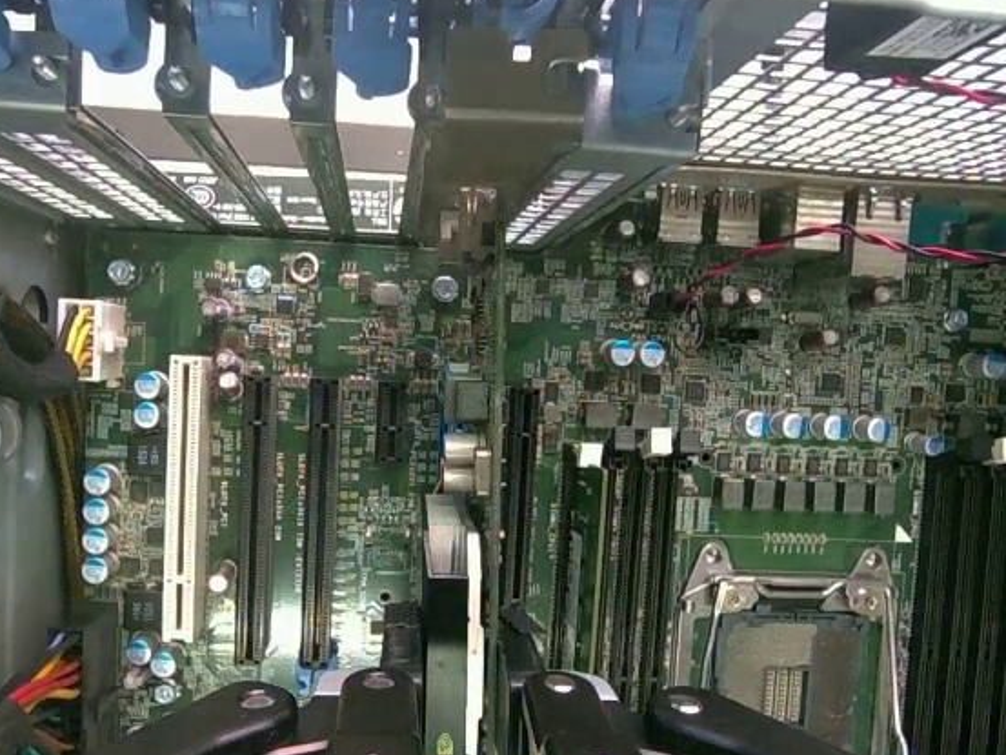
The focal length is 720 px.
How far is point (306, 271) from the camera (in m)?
0.224
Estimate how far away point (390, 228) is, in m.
0.209
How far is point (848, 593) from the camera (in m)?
0.236
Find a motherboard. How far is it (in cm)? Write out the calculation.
Pixel: (697, 484)
Edges: (88, 447), (924, 490)
Apparent size = √((924 − 88)² + (490 − 447)²) = 837 px
True size ≈ 27.3 cm
Depth = focal length × true size / apparent size = 720 × 27.3 / 837 = 23.5 cm
